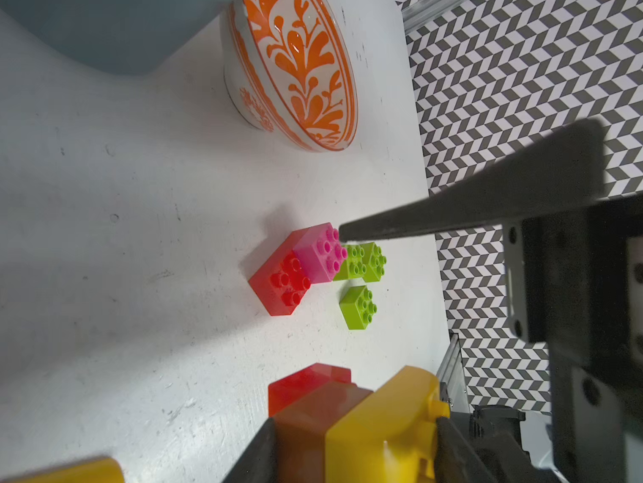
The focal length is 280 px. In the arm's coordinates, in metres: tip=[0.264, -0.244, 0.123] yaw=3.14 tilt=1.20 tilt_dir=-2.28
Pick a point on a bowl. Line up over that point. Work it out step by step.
Bowl: at (286, 70)
Where the gripper would land: (172, 404)
Gap right in the image ≈ 0.030 m
Gap up in the image ≈ 0.226 m
Image right, in the arm's axes = (cos(yaw), sin(yaw)) = (cos(3.14), sin(3.14)) = (-1.000, 0.002)
Image up, in the arm's axes = (-sin(yaw), cos(yaw)) = (-0.002, -1.000)
Move = gap right · image right + gap up · image up = 0.030 · (-1.000, 0.002) + 0.226 · (-0.002, -1.000) = (-0.030, -0.226) m
Goal = tip + move = (0.264, -0.244) + (-0.030, -0.226) = (0.234, -0.470) m
Length of the move = √((-0.030)² + (-0.226)²) = 0.228 m
Already lined up (within 0.02 m)? 0.228 ≥ 0.02, so no
